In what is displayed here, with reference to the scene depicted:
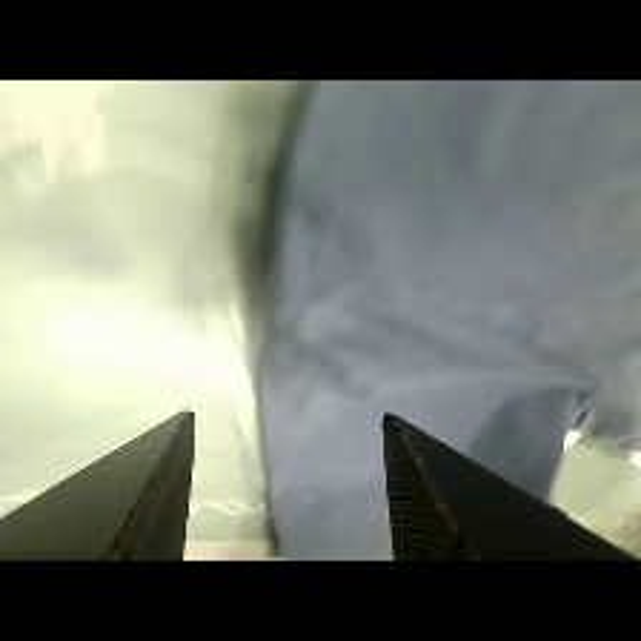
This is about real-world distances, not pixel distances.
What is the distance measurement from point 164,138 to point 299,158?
3.9 cm

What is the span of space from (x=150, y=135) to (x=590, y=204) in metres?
0.173

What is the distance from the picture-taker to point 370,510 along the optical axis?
0.328m

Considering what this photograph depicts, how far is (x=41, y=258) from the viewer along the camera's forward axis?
170 millimetres

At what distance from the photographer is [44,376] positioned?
19.1cm

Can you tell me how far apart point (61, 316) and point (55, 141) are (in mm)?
48

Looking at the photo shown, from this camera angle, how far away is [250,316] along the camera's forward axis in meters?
0.212

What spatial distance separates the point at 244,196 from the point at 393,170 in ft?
0.157

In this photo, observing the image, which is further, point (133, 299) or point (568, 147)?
point (568, 147)

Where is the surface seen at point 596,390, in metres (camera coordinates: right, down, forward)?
(0.155, 0.031, 0.357)

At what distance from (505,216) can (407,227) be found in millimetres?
42

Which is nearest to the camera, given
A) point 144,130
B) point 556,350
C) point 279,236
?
point 144,130

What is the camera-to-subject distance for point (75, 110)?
0.152 metres

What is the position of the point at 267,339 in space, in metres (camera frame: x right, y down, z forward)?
(-0.010, 0.002, 0.221)

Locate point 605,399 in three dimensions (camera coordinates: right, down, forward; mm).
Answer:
(164, 36, 368)

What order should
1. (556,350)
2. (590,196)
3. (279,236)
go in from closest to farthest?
(279,236) → (590,196) → (556,350)

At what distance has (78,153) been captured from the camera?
0.159 meters

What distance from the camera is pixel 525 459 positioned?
1.219 feet

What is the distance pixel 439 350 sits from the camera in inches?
10.53

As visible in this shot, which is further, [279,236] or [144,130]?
[279,236]

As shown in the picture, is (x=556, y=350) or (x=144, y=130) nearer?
(x=144, y=130)

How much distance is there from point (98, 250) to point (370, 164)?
3.17 inches

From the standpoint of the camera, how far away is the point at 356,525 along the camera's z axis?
0.331m
